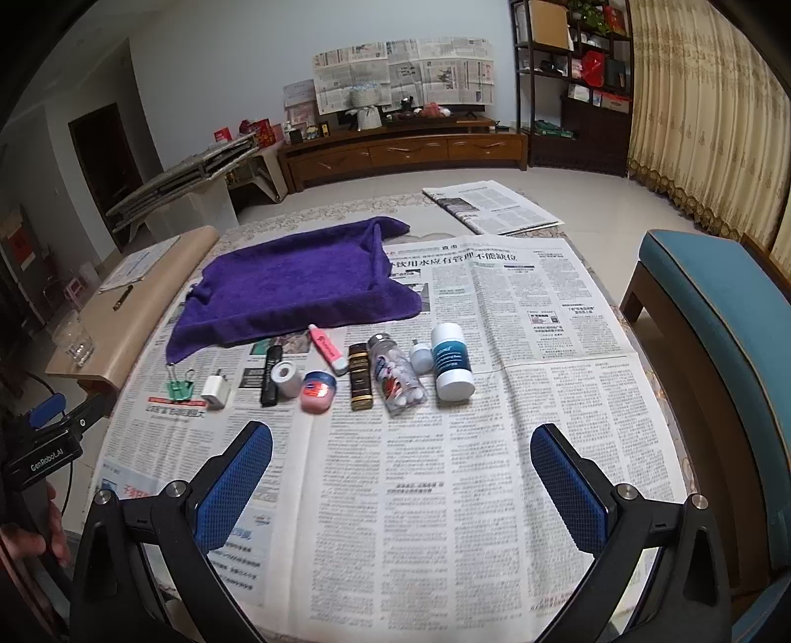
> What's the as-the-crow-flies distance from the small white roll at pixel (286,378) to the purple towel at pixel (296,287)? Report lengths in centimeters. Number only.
19.5
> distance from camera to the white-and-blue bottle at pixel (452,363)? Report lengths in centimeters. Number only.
28.0
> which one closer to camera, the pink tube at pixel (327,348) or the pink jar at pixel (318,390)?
pink jar
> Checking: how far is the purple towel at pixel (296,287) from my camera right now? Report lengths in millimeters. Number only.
445
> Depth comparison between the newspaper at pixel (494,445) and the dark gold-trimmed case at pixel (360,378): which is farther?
dark gold-trimmed case
